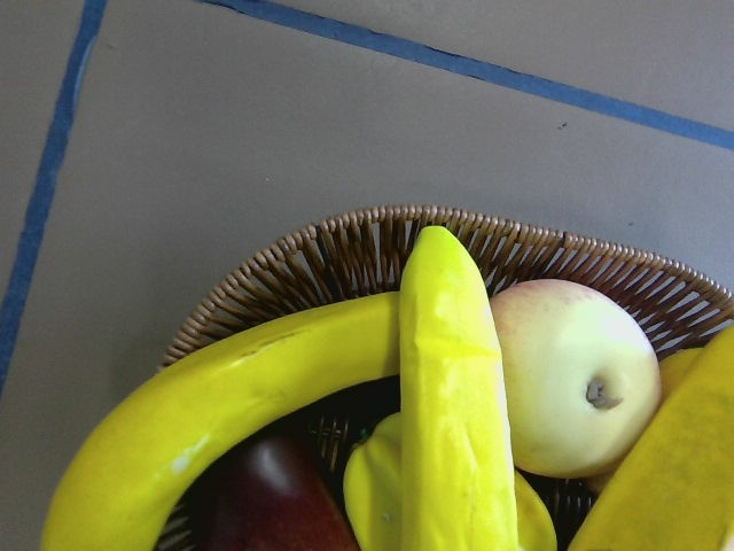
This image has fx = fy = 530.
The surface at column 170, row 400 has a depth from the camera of 182 mm.
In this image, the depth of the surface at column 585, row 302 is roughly 209 mm.
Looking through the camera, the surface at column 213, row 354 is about 195 mm away.
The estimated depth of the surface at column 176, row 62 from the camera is 259 mm.
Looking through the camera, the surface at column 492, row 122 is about 280 mm away.
